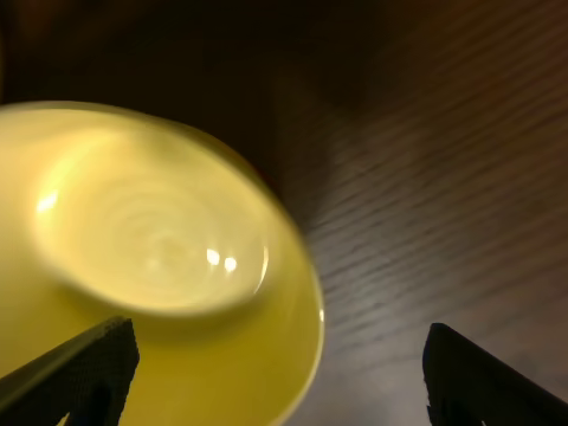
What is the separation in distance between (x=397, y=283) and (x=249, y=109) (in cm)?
8.4

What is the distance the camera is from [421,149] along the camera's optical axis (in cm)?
12.6

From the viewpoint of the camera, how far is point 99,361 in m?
0.082

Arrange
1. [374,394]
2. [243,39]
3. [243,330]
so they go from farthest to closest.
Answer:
1. [374,394]
2. [243,330]
3. [243,39]

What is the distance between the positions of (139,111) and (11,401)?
0.088 m

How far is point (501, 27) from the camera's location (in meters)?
0.111

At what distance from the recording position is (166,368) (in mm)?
145

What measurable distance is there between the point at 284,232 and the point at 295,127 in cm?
3.5

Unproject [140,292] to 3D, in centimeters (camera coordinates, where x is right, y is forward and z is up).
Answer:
(-5.6, 14.7, -3.1)

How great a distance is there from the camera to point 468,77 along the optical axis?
0.383 ft

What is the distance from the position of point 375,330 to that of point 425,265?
0.112 feet

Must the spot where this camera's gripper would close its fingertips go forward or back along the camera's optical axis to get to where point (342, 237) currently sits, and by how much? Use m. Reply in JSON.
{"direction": "forward", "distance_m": 0.044}

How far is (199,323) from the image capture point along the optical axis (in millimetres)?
150

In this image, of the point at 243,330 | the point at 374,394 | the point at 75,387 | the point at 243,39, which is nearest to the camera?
the point at 75,387

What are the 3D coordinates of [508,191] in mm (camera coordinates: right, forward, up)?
(76, 131, 7)

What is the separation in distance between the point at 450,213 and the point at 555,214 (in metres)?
0.037

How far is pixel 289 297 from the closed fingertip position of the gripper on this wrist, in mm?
39

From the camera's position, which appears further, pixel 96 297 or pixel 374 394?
pixel 374 394

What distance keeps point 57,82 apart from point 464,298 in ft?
0.532

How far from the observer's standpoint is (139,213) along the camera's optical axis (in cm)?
13.2

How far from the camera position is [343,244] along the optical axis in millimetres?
140

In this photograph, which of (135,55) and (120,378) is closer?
(120,378)

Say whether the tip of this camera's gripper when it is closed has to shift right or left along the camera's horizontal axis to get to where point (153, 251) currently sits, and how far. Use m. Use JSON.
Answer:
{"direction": "left", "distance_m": 0.045}

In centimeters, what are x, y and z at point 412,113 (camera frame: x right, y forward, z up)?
(4.0, 12.1, 3.1)

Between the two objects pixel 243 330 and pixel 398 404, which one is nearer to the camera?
pixel 243 330

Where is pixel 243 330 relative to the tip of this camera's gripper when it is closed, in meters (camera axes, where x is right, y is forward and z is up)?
(-0.013, 0.049, -0.010)

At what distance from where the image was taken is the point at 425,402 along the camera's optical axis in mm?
173
